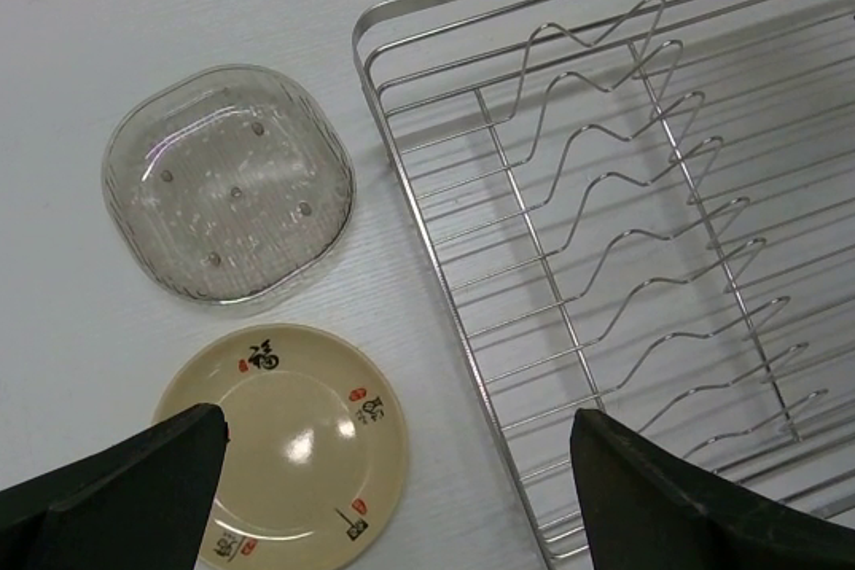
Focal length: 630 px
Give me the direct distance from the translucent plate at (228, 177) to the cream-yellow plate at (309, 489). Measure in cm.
approx 20.3 cm
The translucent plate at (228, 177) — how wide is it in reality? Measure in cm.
About 14.5 cm across.
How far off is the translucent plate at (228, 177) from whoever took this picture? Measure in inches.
It's about 15.7 in away.
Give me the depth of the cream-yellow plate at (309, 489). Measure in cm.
It's roughly 37.7 cm from the lens.
